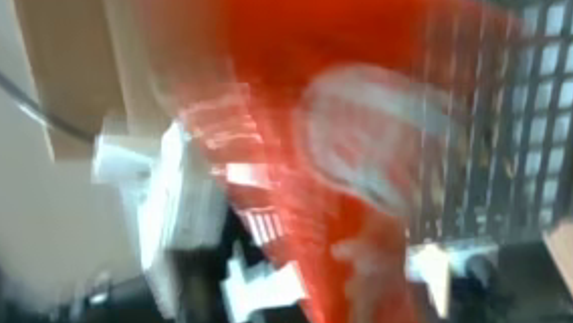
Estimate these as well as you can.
Camera distance of the surface at [503, 75] in cm?
54.4

I'd like to know which is nearer the camera: the surface at [559, 69] or the surface at [99, 9].
surface at [559, 69]

From this vantage point, how far off is the surface at [55, 235] in cm?
292.6

Which is the far one, the surface at [73, 45] or the surface at [136, 136]?
surface at [73, 45]

What's the depth to the surface at [67, 303] in cm?
31.9

